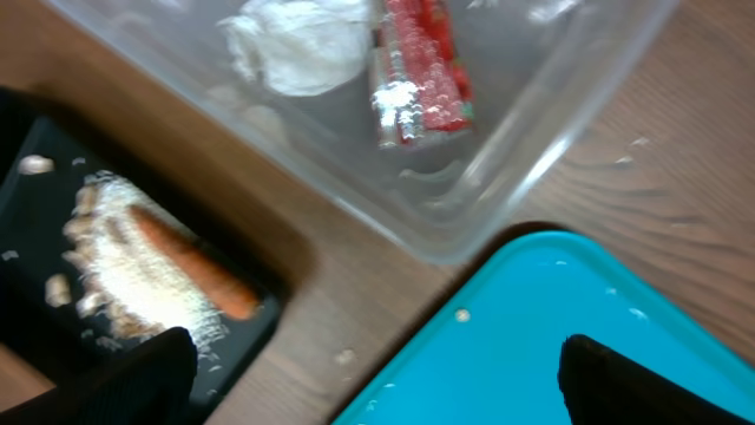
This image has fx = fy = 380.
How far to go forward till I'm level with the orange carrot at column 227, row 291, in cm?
15.8

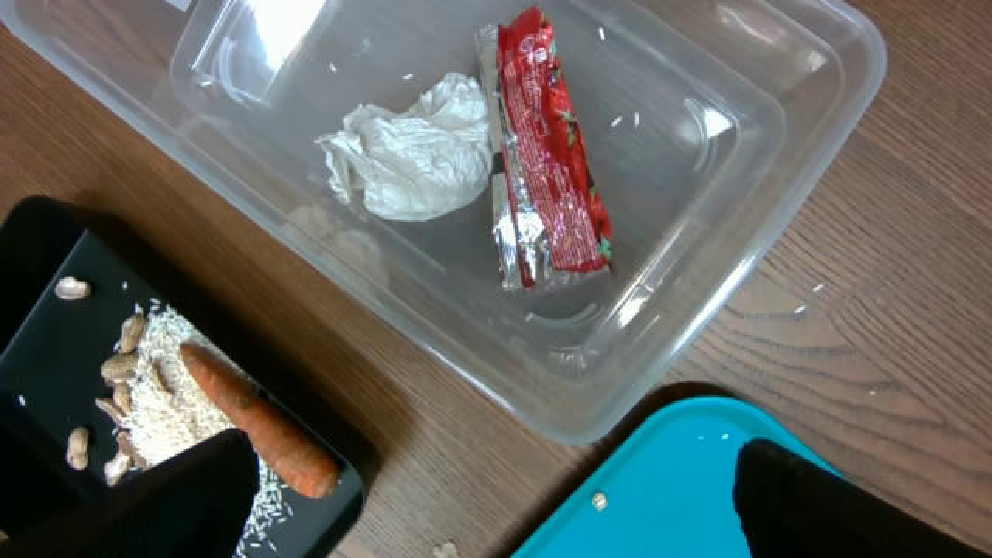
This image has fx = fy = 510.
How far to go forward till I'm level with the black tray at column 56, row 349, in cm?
20.8

